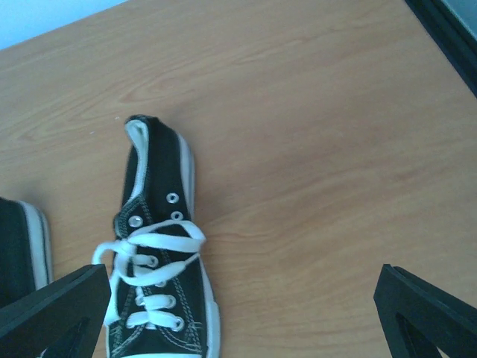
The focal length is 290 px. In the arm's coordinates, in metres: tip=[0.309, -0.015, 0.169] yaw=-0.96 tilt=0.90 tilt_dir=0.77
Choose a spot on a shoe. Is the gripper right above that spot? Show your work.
Shoe: pixel (162, 309)
Where the gripper would land: (281, 300)
Offset right in the picture ≈ -0.083 m
Offset up in the picture ≈ -0.008 m
Picture right, in the arm's axes = (cos(yaw), sin(yaw)) = (cos(-0.96), sin(-0.96)) = (0.574, -0.819)
Picture up, in the arm's axes = (-sin(yaw), cos(yaw)) = (0.819, 0.574)
Move = offset right * picture right + offset up * picture up = -0.083 * (0.574, -0.819) + (-0.008) * (0.819, 0.574) = (-0.054, 0.063) m
Target = tip + move = (0.309, -0.015) + (-0.054, 0.063) = (0.255, 0.048) m
Length of the move = sqrt((-0.054)^2 + 0.063^2) = 0.083 m
Lined up (within 0.02 m)? 0.083 >= 0.02, so no
